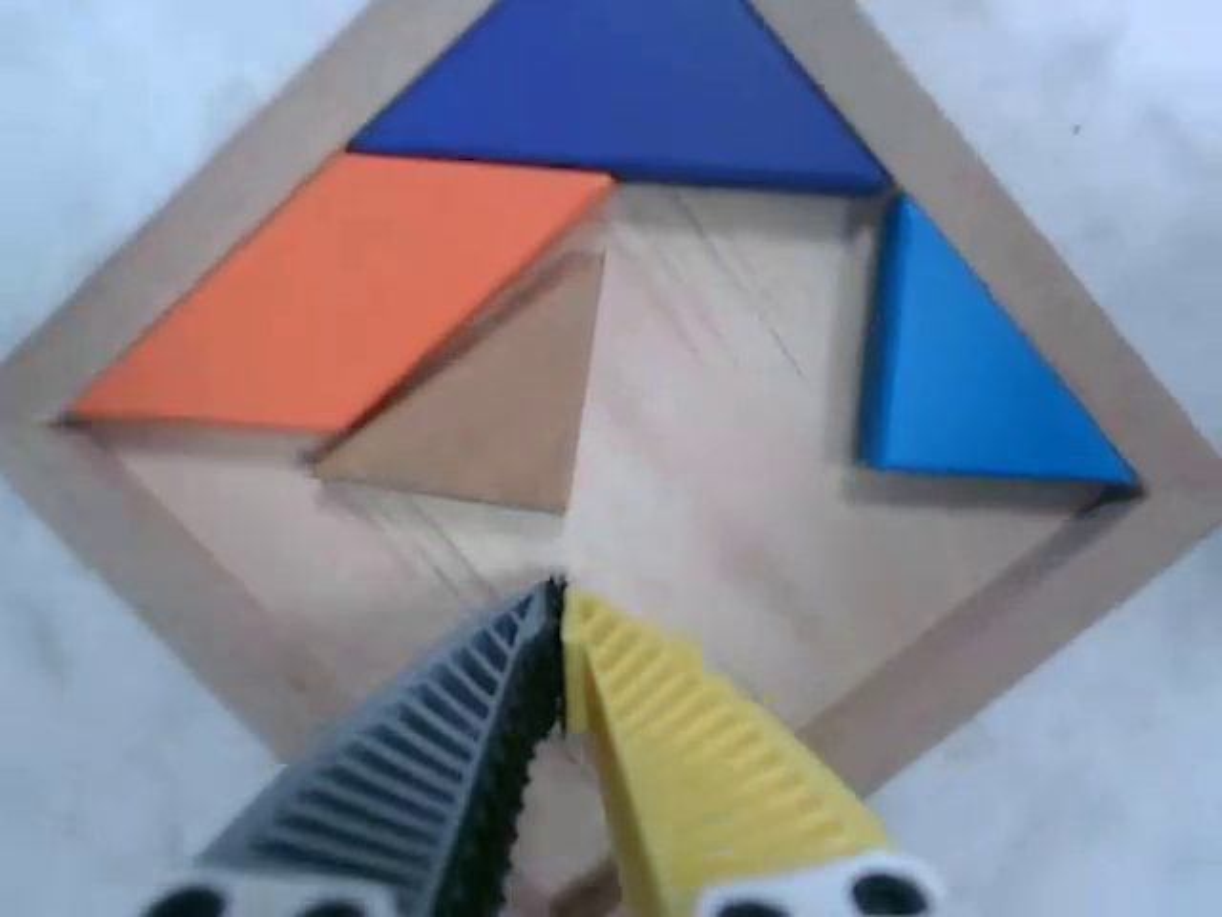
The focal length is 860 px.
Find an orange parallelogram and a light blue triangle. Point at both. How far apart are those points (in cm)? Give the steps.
Orange parallelogram: at (344, 287), depth ~ 11.5 cm
Light blue triangle: at (963, 362), depth ~ 11.3 cm
Gap in the image plane ~ 8.2 cm
Depth gap = 11.5 - 11.3 = 0.2 cm
Straight-line distance = sqrt(gap in the image plane**2 + depth gap**2) = sqrt(8.2**2 + 0.2**2) = 8.2 cm
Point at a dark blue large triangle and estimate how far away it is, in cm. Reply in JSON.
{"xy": [621, 85], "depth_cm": 11.1}
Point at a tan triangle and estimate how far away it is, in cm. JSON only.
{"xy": [485, 394], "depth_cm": 11.9}
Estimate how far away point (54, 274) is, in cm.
12.2
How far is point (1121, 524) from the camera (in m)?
0.117
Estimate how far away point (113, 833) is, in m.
0.133
